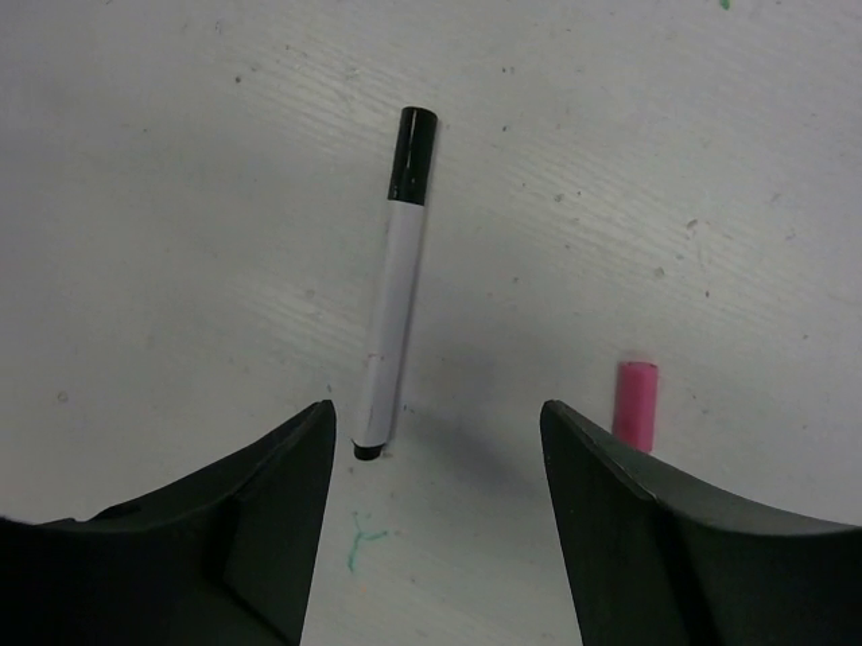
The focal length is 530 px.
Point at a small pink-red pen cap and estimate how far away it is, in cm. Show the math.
Position in the image: (633, 427)
Edges: (615, 404), (655, 407)
Span in the image = √((655 − 615)² + (407 − 404)²) = 40 px
Actual span ≈ 1.3 cm
Distance from the camera = focal length × actual span / span in the image = 530 × 1.3 / 40 = 17.2 cm
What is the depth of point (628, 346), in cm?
18.3
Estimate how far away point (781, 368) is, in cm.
17.8
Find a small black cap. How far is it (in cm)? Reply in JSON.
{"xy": [367, 454], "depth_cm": 19.9}
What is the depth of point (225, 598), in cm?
7.6
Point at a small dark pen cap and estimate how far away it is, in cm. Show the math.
Position in the image: (414, 147)
Edges: (406, 201), (420, 108)
Span in the image = √((420 − 406)² + (201 − 108)²) = 94 px
Actual span ≈ 3.0 cm
Distance from the camera = focal length × actual span / span in the image = 530 × 3.0 / 94 = 16.9 cm
